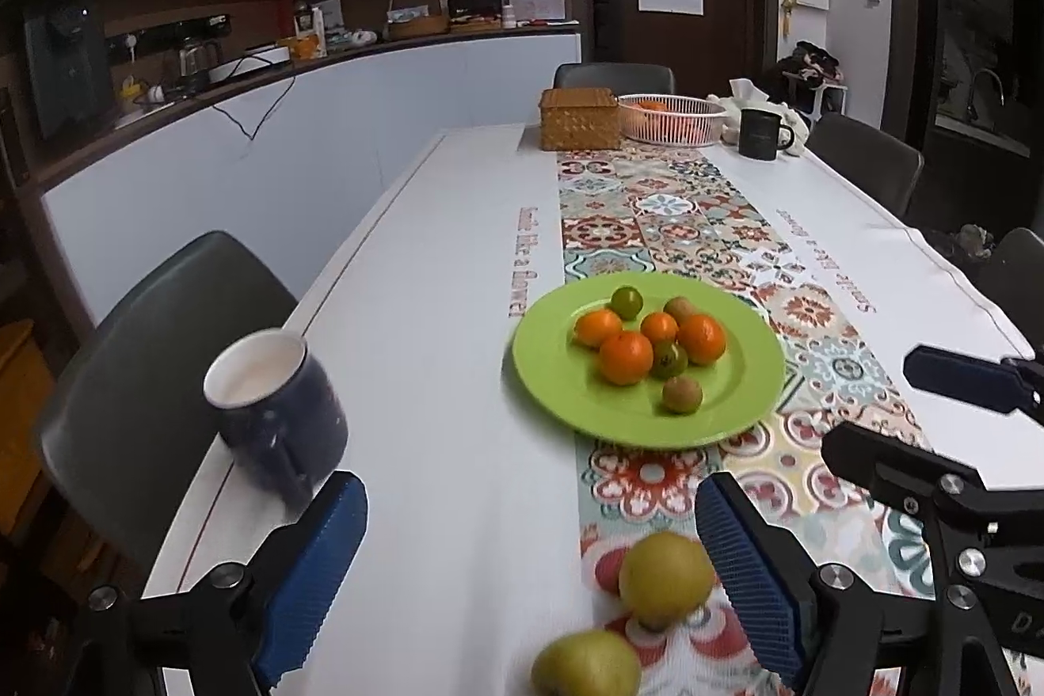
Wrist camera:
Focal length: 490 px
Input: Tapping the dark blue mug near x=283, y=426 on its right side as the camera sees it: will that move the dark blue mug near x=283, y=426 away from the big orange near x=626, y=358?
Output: Yes.
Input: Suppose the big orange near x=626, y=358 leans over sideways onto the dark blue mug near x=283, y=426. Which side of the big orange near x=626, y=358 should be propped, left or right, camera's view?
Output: Left.
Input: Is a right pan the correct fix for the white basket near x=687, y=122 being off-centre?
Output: Yes.
